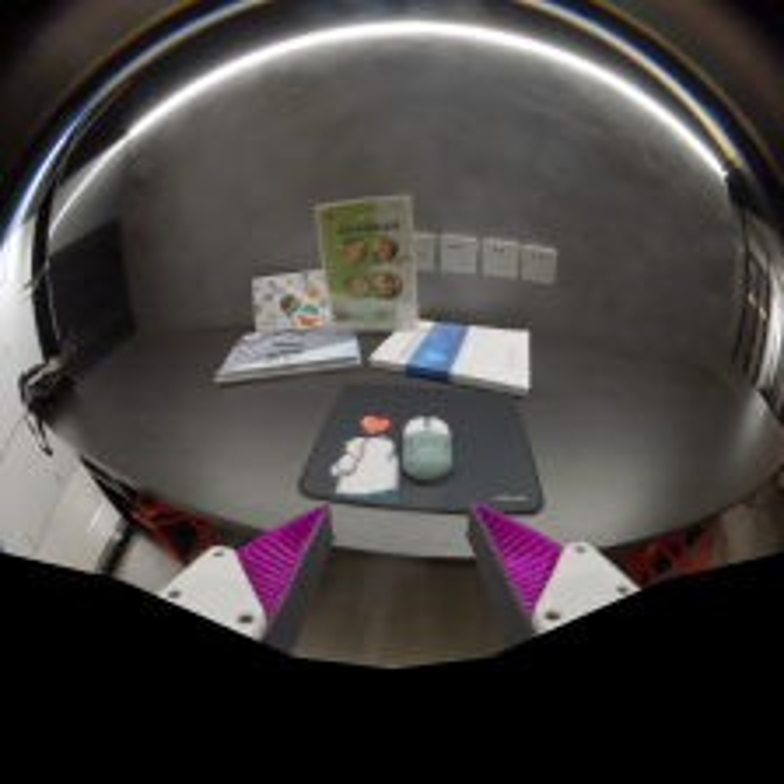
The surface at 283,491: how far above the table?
It's 0.000 m up.

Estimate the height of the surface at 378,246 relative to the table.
Its height is 0.216 m.

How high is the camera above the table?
It's 0.284 m up.

